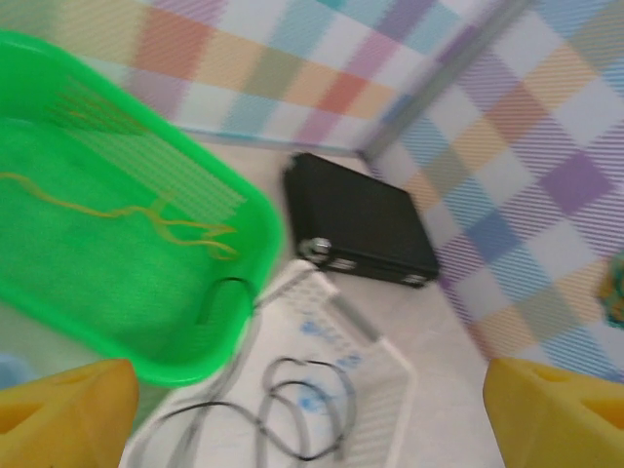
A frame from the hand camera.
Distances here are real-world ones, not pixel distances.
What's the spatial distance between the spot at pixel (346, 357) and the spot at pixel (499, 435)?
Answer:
17.2 inches.
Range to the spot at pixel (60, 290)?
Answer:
14.7 inches.
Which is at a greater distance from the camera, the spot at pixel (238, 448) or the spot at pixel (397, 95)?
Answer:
The spot at pixel (397, 95).
